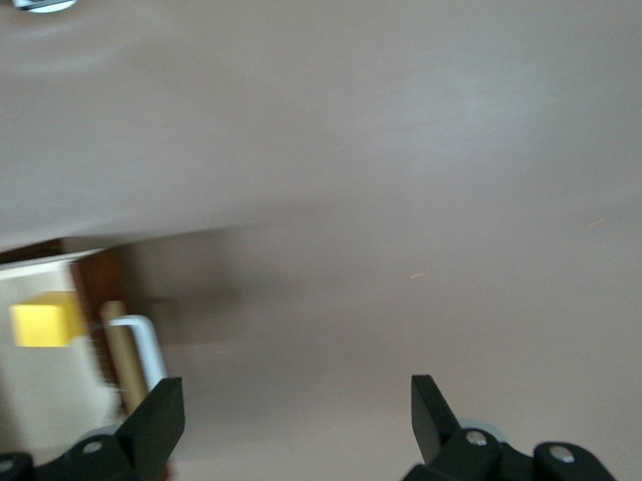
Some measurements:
Out of the point at (57, 310) and the point at (495, 344), the one further from the camera is the point at (495, 344).
Out of the point at (427, 141) and the point at (324, 445), the one further from the camera is the point at (324, 445).
Measured from the camera, the point at (192, 425) is 63.1 cm away.
The distance between the lens and the point at (185, 193) is 55.0 cm.
